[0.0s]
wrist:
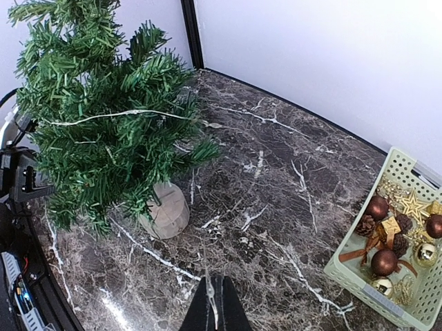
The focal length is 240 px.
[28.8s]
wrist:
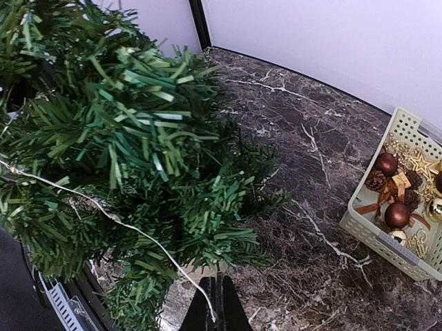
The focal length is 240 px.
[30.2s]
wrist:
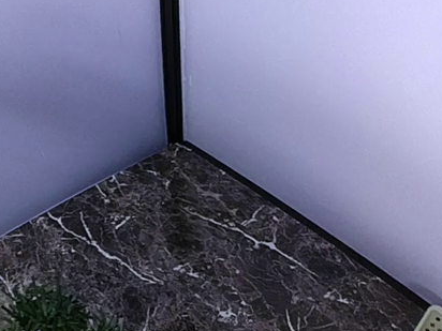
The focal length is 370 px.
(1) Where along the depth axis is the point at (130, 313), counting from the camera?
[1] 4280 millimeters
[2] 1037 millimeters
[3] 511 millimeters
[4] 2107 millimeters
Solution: 3
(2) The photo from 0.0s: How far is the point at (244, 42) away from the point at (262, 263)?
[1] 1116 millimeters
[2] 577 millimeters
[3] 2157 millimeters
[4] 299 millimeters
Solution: 2
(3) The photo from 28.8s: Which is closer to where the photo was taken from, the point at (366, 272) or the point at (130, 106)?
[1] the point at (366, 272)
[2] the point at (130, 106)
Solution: 2
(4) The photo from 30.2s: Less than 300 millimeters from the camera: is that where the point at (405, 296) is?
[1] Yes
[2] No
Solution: 2
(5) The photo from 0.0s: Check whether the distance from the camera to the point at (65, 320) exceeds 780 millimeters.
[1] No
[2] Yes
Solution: 1
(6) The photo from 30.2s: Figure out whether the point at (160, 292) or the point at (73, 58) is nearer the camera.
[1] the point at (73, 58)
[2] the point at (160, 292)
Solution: 2
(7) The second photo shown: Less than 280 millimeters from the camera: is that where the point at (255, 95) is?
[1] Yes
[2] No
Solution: 2
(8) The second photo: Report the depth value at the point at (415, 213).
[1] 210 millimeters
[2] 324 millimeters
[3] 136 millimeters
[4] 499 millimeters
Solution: 2
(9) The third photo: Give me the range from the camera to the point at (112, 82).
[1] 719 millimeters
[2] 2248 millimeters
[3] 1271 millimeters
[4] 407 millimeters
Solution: 1
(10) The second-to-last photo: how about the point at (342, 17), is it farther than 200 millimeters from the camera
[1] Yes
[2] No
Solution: 1
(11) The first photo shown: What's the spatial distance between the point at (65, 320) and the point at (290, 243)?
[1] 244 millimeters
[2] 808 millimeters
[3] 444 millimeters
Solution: 3
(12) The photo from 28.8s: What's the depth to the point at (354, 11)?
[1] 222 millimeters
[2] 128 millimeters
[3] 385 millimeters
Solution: 3
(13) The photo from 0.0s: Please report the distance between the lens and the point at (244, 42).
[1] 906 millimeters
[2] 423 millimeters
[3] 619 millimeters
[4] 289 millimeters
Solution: 3
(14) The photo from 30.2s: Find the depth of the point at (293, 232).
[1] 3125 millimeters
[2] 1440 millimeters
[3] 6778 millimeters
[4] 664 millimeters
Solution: 4
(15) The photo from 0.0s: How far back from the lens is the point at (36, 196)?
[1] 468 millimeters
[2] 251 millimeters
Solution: 2
